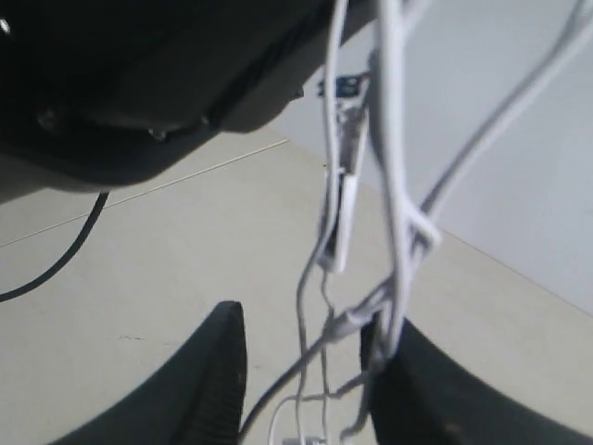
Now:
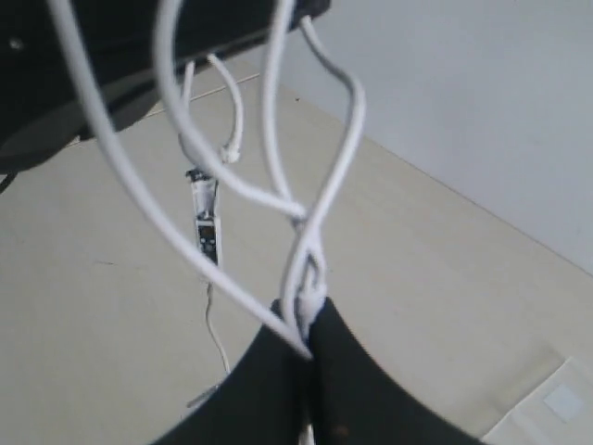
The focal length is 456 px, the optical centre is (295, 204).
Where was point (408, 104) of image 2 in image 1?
[443, 169]
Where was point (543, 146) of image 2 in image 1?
out of view
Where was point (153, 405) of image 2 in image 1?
out of view
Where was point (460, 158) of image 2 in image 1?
[502, 225]
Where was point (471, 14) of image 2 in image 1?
[513, 81]
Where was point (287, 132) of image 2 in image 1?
[316, 196]
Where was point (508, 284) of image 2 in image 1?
[568, 362]
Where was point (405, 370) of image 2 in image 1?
out of view
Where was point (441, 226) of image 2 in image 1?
[487, 297]
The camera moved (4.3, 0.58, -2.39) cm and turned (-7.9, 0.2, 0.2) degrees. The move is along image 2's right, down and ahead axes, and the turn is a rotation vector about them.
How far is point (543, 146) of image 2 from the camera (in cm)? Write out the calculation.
Same point in image 1: out of view, so can't triangulate
Depth by eye ~ 50.7 cm
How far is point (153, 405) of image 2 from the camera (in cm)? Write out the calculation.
Same point in image 1: out of view, so can't triangulate
Depth by eye ~ 43.0 cm
